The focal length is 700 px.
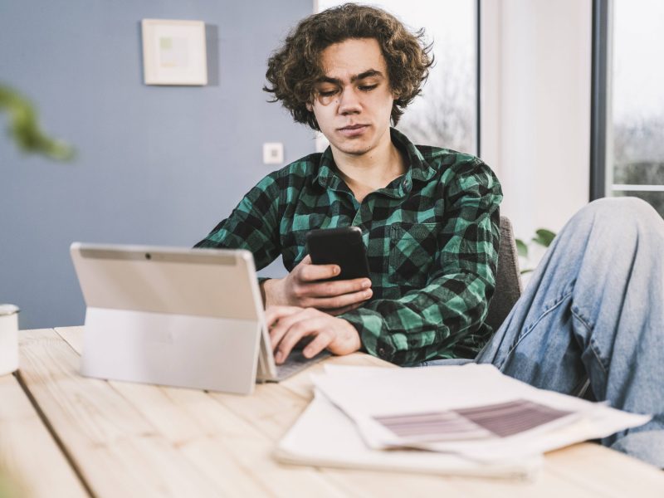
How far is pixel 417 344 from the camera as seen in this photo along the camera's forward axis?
43.1 inches

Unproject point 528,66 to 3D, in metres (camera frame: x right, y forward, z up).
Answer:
(0.98, 3.49, 0.91)

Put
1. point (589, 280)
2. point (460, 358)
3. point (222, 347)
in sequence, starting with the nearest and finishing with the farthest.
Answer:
point (222, 347) < point (589, 280) < point (460, 358)

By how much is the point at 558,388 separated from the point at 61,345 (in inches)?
30.1

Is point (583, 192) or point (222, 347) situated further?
point (583, 192)

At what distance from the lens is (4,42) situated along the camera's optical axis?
2.74 metres

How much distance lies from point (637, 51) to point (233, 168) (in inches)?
77.0

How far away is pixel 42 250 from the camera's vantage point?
2.83 m

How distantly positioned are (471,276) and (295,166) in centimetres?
53

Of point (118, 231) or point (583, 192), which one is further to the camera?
point (583, 192)

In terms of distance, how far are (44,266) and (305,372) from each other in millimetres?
2275

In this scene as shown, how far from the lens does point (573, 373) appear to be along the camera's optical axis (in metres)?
1.06

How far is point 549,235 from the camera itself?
10.5 feet

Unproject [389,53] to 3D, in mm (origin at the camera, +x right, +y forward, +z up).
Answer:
(133, 1617, 451)

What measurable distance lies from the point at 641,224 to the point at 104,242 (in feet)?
7.57

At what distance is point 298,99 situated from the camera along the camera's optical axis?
1681mm

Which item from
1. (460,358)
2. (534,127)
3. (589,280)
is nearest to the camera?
(589,280)

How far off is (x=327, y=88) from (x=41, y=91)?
1.74 m

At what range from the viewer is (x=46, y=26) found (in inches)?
110

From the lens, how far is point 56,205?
112 inches

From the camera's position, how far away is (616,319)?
967mm

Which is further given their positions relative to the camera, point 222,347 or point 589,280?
point 589,280

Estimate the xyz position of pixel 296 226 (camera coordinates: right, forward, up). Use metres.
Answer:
(-0.08, 1.53, 0.05)
